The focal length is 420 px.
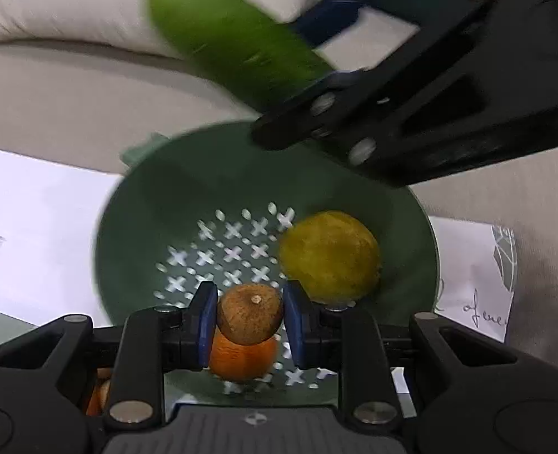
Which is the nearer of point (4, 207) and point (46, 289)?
point (46, 289)

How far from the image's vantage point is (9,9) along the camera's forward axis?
0.416m

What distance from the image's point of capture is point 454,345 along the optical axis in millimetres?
90

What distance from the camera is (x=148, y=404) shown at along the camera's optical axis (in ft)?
0.214

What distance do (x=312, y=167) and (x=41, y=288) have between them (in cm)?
22.7

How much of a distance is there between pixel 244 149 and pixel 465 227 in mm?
200

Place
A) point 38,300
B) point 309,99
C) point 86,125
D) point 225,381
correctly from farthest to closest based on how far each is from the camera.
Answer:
point 86,125, point 38,300, point 225,381, point 309,99

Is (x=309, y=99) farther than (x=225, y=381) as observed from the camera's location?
No

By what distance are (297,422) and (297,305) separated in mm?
60

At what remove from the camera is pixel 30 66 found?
428mm

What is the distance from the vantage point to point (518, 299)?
313 millimetres

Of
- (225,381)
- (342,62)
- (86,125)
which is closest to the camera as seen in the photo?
(225,381)

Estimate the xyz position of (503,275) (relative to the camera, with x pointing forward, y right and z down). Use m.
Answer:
(0.308, 0.187, 0.043)

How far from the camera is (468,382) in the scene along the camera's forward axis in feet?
0.224

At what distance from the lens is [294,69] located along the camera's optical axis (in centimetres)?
14.7

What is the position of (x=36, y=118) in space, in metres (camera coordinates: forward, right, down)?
(0.381, -0.261, -0.114)

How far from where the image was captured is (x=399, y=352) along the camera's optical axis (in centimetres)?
9.3

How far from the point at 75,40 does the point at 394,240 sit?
467 millimetres

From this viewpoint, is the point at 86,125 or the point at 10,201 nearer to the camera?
the point at 10,201

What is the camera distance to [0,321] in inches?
9.93

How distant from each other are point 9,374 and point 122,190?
19.1 cm

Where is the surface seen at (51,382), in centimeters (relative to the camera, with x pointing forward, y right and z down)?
(6.5, -4.1, 3.0)

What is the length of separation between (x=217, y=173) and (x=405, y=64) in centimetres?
21.6
